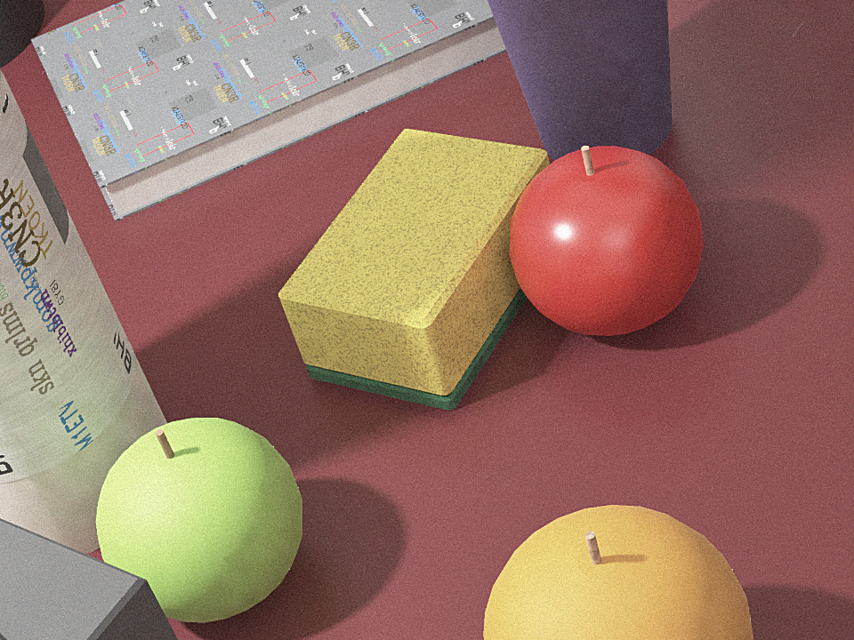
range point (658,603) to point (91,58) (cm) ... 42.1
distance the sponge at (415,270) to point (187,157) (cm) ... 15.9
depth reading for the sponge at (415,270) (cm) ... 59.8
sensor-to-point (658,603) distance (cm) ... 45.6
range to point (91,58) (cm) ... 78.1
